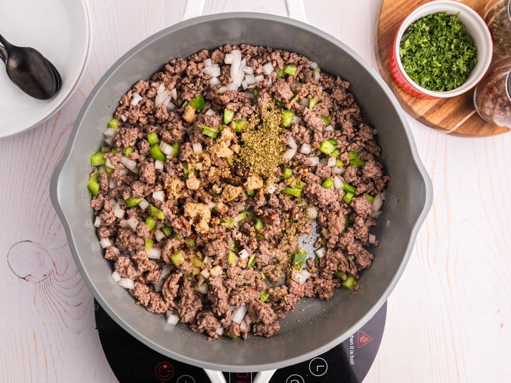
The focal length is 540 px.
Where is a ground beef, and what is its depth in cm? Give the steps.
Position in the image: (231, 198)
Edge pixels: (113, 268), (360, 112)
Size in pixels = sqrt((360 - 113)^2 + (268 - 112)^2) = 292 px
Physical size: about 24.0 cm
Distance from the camera = focal length * physical size / size in pixels = 540 * 24.0 / 292 = 44.4 cm
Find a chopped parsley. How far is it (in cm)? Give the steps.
Position in the image: (438, 52)
Edge pixels: (420, 18), (457, 87)
Size in pixels = sqrt((457 - 420)^2 + (87 - 18)^2) = 78 px
Physical size: about 6.6 cm
Distance from the camera = focal length * physical size / size in pixels = 540 * 6.6 / 78 = 45.7 cm
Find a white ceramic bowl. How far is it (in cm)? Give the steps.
Position in the image: (471, 30)
Edge pixels: (396, 82), (482, 20)
Size in pixels = sqrt((482 - 396)^2 + (82 - 20)^2) = 106 px
Physical size: about 8.8 cm
Distance from the camera = focal length * physical size / size in pixels = 540 * 8.8 / 106 = 44.8 cm
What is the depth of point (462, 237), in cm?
48.9
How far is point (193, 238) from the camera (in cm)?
44.1
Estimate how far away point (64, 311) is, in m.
0.478
